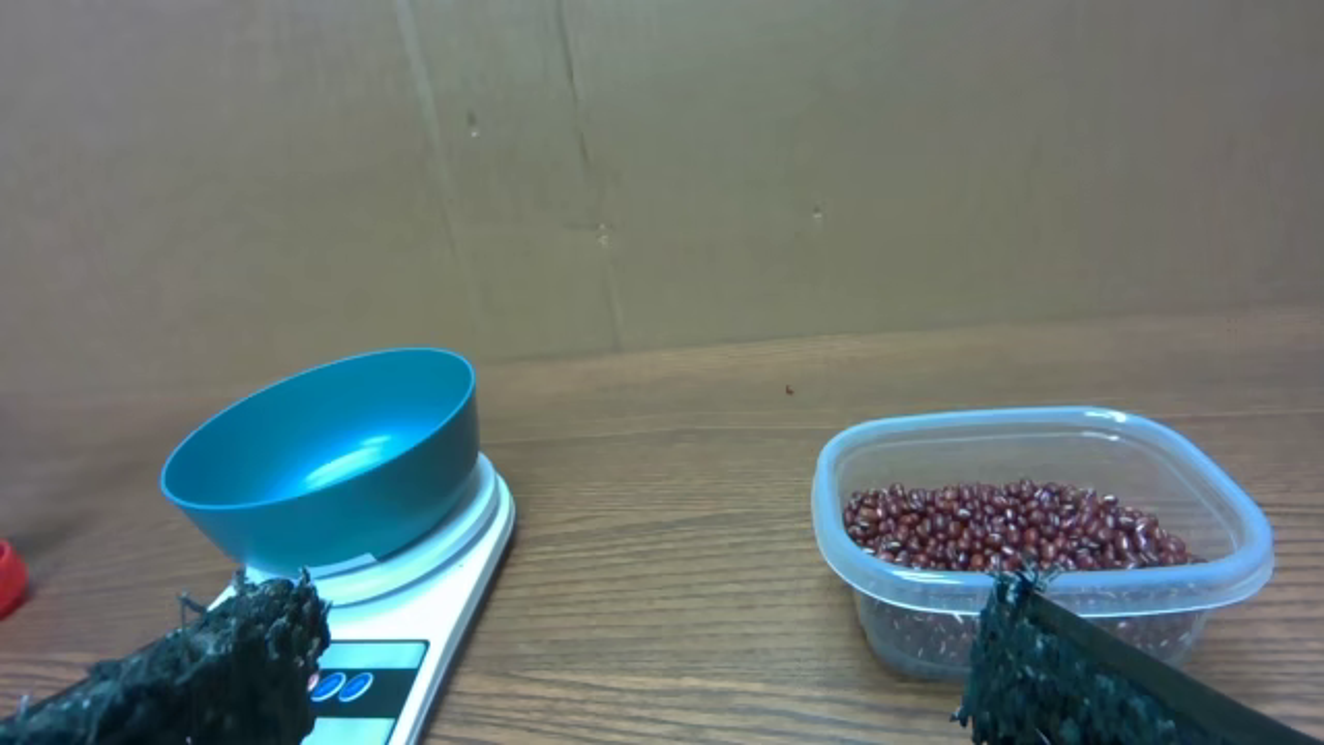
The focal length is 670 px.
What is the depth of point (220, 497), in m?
0.373
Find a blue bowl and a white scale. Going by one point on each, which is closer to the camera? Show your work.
Blue bowl: pixel (282, 472), depth: about 41.8 cm
White scale: pixel (406, 599), depth: about 34.6 cm
Comparison: 34.6 < 41.8
Closer to the camera: white scale
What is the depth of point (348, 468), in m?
0.437
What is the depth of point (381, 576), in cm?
34.4
